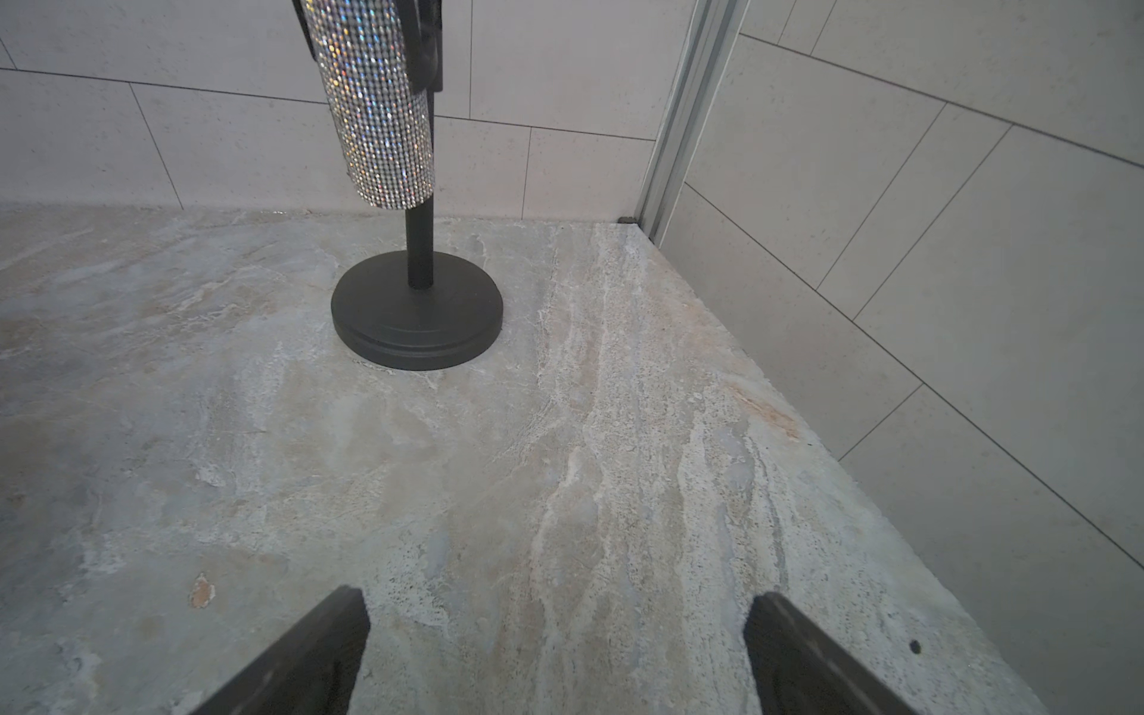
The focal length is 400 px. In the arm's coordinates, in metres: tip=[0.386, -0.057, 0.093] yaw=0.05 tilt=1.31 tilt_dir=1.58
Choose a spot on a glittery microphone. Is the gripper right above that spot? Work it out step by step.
Glittery microphone: at (377, 104)
Where the gripper would land: (528, 697)
Error right in the image ≈ -0.086 m
Error up in the image ≈ 0.159 m
Image right, in the arm's axes = (cos(yaw), sin(yaw)) = (cos(0.05), sin(0.05)) = (0.999, 0.050)
Image up, in the arm's axes = (-sin(yaw), cos(yaw)) = (-0.050, 0.999)
Move = error right × image right + error up × image up = -0.086 × (0.999, 0.050) + 0.159 × (-0.050, 0.999) = (-0.094, 0.155) m
Target = tip + move = (0.386, -0.057) + (-0.094, 0.155) = (0.292, 0.098) m
Length of the move = √((-0.094)² + 0.155²) = 0.181 m
Lined up (within 0.02 m)? 0.181 ≥ 0.02, so no
